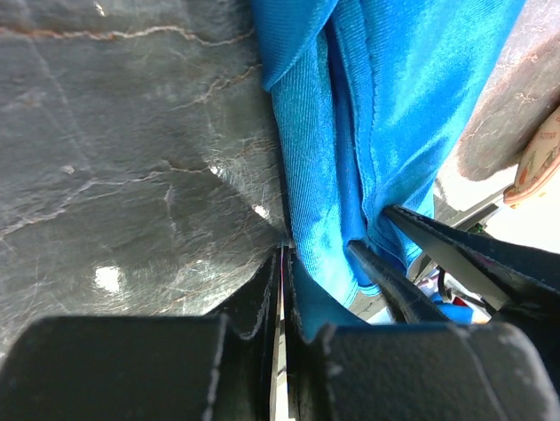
**Estimate the real-world distance between pixel (220, 104) and pixel (51, 129). Give it in meters. Tell me briefly.**
Straight-line distance, pixel (220, 104) to pixel (51, 129): 0.035 m.

**What is the direct line distance between pixel (331, 349) and pixel (458, 27) (meters)? Tell me briefly.**
distance from pixel (331, 349) to pixel (458, 27) is roughly 0.119 m

**Say which is nearer to the lens: pixel (364, 95) or pixel (214, 107). Answer in a sentence.**
Out of pixel (364, 95) and pixel (214, 107), closest to the camera is pixel (214, 107).

**how far away is pixel (480, 209) from the camera in this shot
Give it in meters. Tell me briefly.**
The camera's distance to pixel (480, 209) comes out to 0.461 m.

**Tell me the distance between the camera and pixel (51, 129). Give it in meters. Tell me briefly.**
The camera's distance to pixel (51, 129) comes out to 0.062 m.

**Camera-to-pixel (220, 104) range (meters)? Tell me briefly.**
Pixel (220, 104) lies at roughly 0.082 m from the camera.

